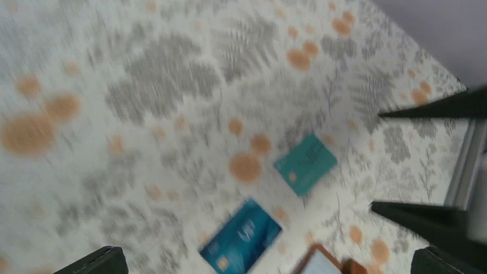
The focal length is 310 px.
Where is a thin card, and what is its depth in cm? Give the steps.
Position in the image: (247, 234)
Edge pixels: (215, 270), (268, 214)
Apparent span = √((268 - 215)² + (270 - 214)²) = 77 px
Physical span ≈ 8.3 cm
Distance from the camera = focal length × physical span / apparent span = 310 × 8.3 / 77 = 33.4 cm
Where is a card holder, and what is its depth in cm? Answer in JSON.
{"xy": [355, 273], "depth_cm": 33.9}
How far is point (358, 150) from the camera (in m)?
0.445
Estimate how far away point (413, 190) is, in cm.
45.4
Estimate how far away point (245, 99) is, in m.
0.406
